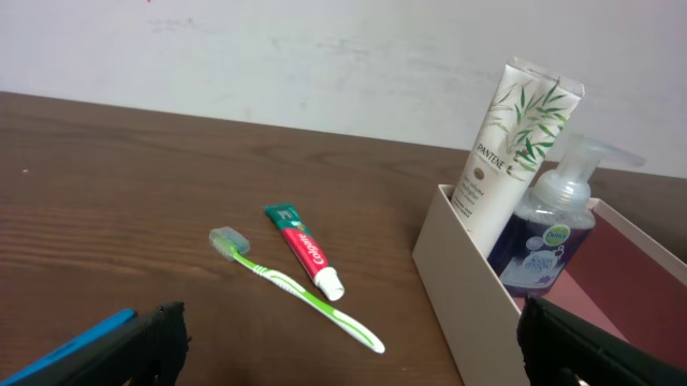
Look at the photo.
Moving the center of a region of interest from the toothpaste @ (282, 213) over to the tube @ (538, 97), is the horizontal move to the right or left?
right
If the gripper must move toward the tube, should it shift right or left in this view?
right
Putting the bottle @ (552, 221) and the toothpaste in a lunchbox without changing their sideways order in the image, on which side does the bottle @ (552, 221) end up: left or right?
right
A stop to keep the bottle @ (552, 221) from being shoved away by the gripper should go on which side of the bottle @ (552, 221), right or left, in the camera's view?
right
